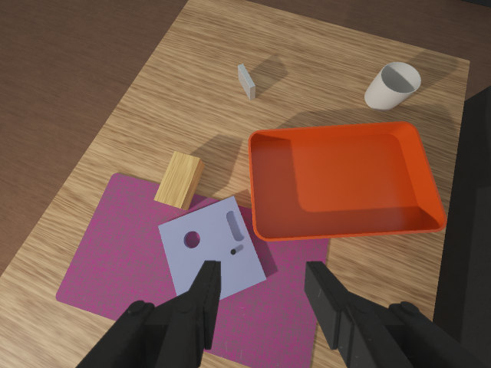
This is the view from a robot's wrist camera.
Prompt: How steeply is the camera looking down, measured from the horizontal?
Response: 75 deg.

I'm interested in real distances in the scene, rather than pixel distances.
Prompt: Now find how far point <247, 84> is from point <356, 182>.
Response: 315 millimeters.

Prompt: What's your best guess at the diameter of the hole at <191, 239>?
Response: 32 millimeters.

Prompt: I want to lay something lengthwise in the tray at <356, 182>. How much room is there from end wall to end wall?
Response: 324 millimeters.

